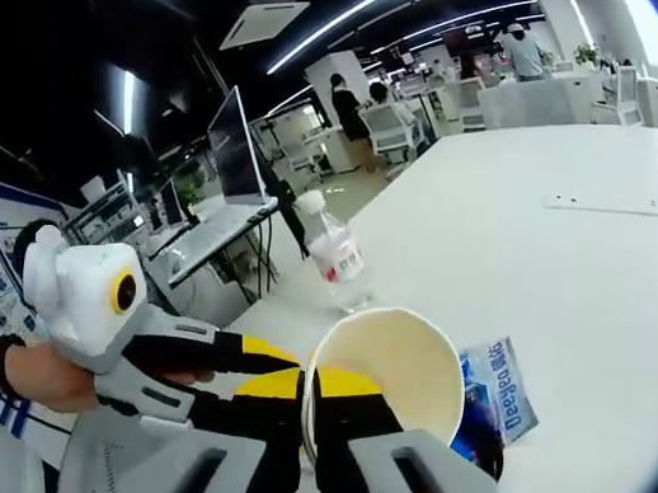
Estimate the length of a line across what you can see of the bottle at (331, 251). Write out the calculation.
True size ≈ 5.4 cm
Opposite edges: (313, 261), (353, 240)
Size in pixels = √((353 − 313)² + (261 − 240)²) = 45 px
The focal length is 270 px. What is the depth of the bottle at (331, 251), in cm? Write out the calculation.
Distance = focal length × true size / size in pixels = 270 × 5.4 / 45 = 32.4 cm
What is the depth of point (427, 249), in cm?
40.3
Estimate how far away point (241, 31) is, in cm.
239.2
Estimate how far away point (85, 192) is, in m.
3.505
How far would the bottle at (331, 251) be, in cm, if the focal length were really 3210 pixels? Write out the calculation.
Distance = focal length × true size / size in pixels = 3210 × 5.4 / 45 = 385.2 cm
